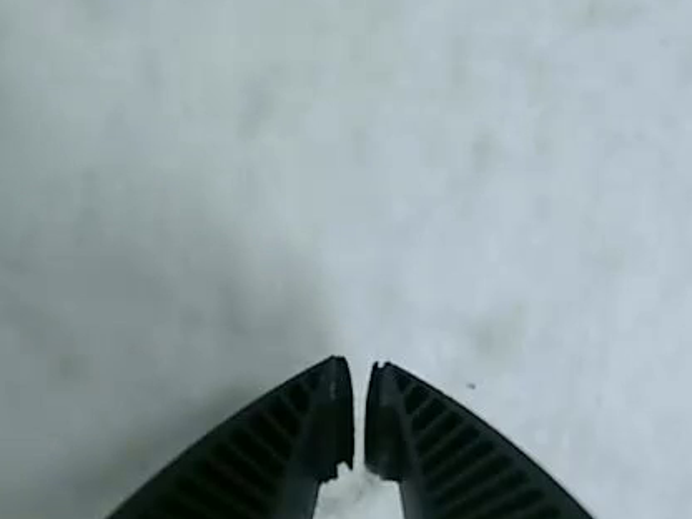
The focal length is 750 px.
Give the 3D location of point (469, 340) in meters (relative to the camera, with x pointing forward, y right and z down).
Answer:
(0.141, 0.024, 0.015)

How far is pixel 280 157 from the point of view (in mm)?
134

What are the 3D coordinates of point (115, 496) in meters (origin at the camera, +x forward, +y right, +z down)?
(0.126, -0.038, 0.039)

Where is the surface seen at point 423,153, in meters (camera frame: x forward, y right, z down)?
(0.140, 0.014, -0.020)

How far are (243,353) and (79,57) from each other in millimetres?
55

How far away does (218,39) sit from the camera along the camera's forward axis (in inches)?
5.18

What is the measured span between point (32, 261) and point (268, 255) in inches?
1.46

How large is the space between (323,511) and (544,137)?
0.270 feet

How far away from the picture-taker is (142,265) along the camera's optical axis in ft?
0.42

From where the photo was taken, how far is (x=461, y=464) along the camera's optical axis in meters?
0.10

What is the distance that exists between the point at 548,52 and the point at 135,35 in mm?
76

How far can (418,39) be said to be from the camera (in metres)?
0.14

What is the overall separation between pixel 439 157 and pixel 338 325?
37 millimetres

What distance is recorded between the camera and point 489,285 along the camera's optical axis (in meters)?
0.14

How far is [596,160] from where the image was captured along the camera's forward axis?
149 millimetres

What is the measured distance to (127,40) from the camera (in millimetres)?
128

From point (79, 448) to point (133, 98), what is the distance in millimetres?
58

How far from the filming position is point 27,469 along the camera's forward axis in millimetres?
123
